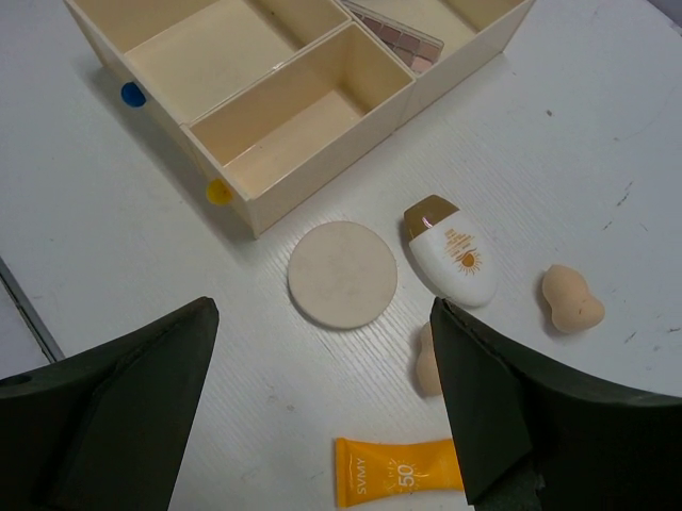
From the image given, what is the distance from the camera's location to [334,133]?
380 mm

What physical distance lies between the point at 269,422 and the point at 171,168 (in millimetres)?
223

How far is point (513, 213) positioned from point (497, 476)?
0.330m

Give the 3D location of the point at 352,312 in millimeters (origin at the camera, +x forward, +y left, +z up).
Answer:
(327, -9, -39)

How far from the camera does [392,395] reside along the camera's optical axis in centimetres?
32.0

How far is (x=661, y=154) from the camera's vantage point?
16.53 inches

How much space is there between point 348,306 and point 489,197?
6.68 inches

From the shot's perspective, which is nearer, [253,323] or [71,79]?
[253,323]

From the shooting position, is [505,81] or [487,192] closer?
[487,192]

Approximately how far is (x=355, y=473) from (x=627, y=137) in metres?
0.416

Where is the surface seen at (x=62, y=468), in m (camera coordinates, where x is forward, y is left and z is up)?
(0.067, 0.045, -0.034)

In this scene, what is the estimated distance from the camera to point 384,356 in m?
0.328

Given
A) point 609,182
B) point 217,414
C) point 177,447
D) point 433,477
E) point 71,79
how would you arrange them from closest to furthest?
point 177,447 < point 433,477 < point 217,414 < point 71,79 < point 609,182

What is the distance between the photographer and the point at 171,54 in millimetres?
385

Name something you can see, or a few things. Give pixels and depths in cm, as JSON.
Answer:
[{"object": "round cream puff", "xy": [342, 274], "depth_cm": 33.5}, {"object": "orange tube", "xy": [400, 471], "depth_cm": 28.2}]

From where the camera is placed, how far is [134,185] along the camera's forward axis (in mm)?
346

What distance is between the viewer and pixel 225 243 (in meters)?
0.341

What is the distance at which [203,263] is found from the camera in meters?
0.334
